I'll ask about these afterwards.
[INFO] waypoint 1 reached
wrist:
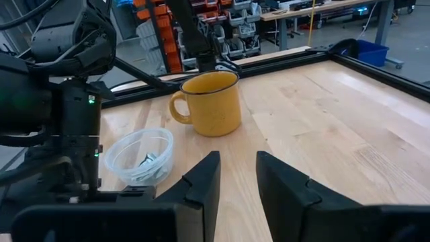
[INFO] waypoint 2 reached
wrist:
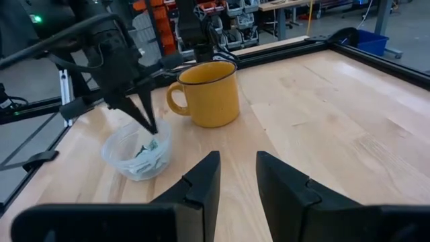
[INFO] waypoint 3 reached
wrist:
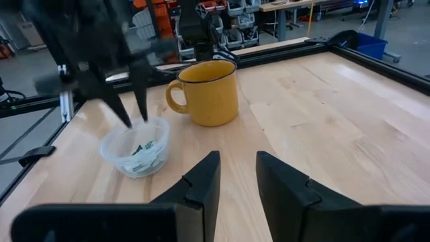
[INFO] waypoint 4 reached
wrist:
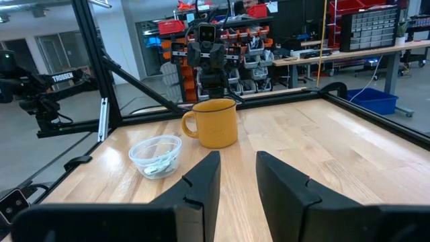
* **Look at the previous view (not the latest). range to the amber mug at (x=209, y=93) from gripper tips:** 10 inches
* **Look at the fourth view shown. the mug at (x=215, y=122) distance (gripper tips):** 15 inches
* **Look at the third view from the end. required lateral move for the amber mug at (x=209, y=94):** left
